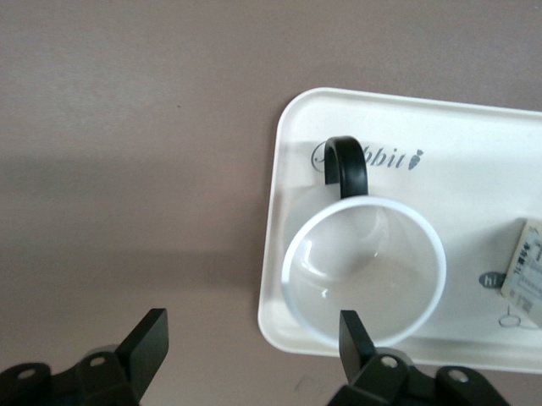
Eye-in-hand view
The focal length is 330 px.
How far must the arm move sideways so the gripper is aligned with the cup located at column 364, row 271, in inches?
right by 3.4 in
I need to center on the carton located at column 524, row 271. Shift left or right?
right
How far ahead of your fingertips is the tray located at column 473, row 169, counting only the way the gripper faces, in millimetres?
approx. 105 mm
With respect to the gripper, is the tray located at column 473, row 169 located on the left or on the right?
right
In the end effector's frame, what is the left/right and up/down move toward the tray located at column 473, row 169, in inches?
right by 6.7 in; up by 3.3 in
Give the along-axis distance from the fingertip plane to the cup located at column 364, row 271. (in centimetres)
approx. 11.1 cm
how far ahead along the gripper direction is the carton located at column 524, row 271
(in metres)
approx. 0.099 m
